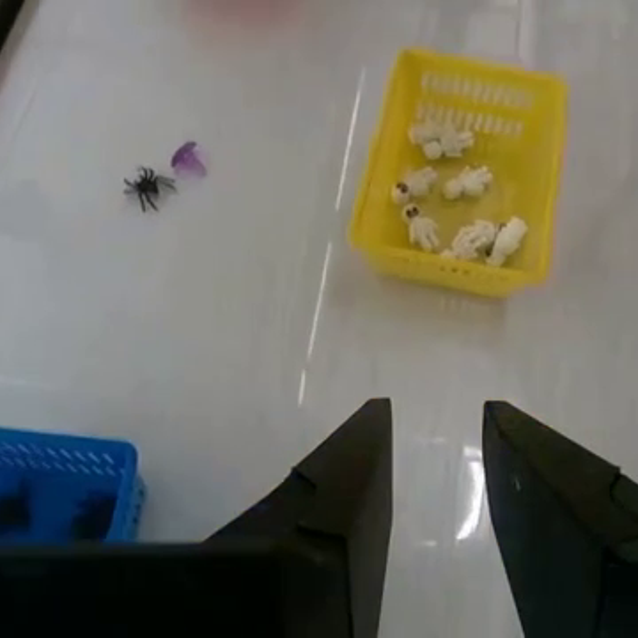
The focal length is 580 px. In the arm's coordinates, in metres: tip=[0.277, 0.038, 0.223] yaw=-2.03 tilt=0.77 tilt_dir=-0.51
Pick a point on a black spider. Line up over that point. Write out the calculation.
Black spider: at (144, 186)
Where the gripper would land: (392, 526)
Error right in the picture ≈ -0.166 m
Error up in the picture ≈ 0.216 m
Picture right, in the arm's axes = (cos(yaw), sin(yaw)) = (cos(-2.03), sin(-2.03)) = (-0.443, -0.896)
Picture up, in the arm's axes = (-sin(yaw), cos(yaw)) = (0.896, -0.443)
Move = error right × picture right + error up × picture up = -0.166 × (-0.443, -0.896) + 0.216 × (0.896, -0.443) = (0.267, 0.053) m
Goal = tip + move = (0.277, 0.038) + (0.267, 0.053) = (0.544, 0.091) m
Length of the move = √(0.267² + 0.053²) = 0.272 m
Lined up already (within 0.02 m)? 0.272 ≥ 0.02, so no
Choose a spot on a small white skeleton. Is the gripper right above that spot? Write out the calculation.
Small white skeleton: at (472, 183)
Where the gripper would land: (392, 526)
Error right in the picture ≈ 0.055 m
Error up in the picture ≈ 0.217 m
Picture right, in the arm's axes = (cos(yaw), sin(yaw)) = (cos(-2.03), sin(-2.03)) = (-0.443, -0.896)
Picture up, in the arm's axes = (-sin(yaw), cos(yaw)) = (0.896, -0.443)
Move = error right × picture right + error up × picture up = 0.055 × (-0.443, -0.896) + 0.217 × (0.896, -0.443) = (0.170, -0.145) m
Goal = tip + move = (0.277, 0.038) + (0.170, -0.145) = (0.447, -0.107) m
Length of the move = √(0.170² + (-0.145)²) = 0.223 m
Lined up (within 0.02 m)? 0.223 ≥ 0.02, so no
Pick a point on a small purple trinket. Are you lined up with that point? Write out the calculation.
Small purple trinket: at (183, 162)
Where the gripper would land: (392, 526)
Error right in the picture ≈ -0.143 m
Error up in the picture ≈ 0.237 m
Picture right, in the arm's axes = (cos(yaw), sin(yaw)) = (cos(-2.03), sin(-2.03)) = (-0.443, -0.896)
Picture up, in the arm's axes = (-sin(yaw), cos(yaw)) = (0.896, -0.443)
Move = error right × picture right + error up × picture up = -0.143 × (-0.443, -0.896) + 0.237 × (0.896, -0.443) = (0.276, 0.023) m
Goal = tip + move = (0.277, 0.038) + (0.276, 0.023) = (0.553, 0.061) m
Length of the move = √(0.276² + 0.023²) = 0.277 m
Lined up (within 0.02 m)? 0.277 ≥ 0.02, so no
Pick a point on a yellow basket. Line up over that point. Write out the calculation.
Yellow basket: at (498, 100)
Where the gripper would land: (392, 526)
Error right in the picture ≈ 0.072 m
Error up in the picture ≈ 0.267 m
Picture right, in the arm's axes = (cos(yaw), sin(yaw)) = (cos(-2.03), sin(-2.03)) = (-0.443, -0.896)
Picture up, in the arm's axes = (-sin(yaw), cos(yaw)) = (0.896, -0.443)
Move = error right × picture right + error up × picture up = 0.072 × (-0.443, -0.896) + 0.267 × (0.896, -0.443) = (0.207, -0.183) m
Goal = tip + move = (0.277, 0.038) + (0.207, -0.183) = (0.484, -0.145) m
Length of the move = √(0.207² + (-0.183)²) = 0.276 m
Lined up already (within 0.02 m)? 0.276 ≥ 0.02, so no
